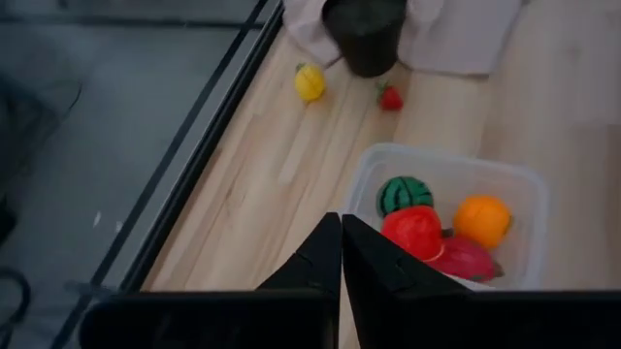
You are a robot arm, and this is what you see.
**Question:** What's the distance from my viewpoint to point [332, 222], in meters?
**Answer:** 0.10

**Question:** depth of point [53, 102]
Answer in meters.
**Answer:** 2.19

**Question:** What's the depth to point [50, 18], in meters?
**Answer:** 2.76

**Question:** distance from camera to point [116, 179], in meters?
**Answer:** 1.73

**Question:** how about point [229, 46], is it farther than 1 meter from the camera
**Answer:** yes

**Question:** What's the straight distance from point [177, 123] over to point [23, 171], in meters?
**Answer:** 1.09

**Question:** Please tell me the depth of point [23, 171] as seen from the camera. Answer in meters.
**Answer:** 1.97

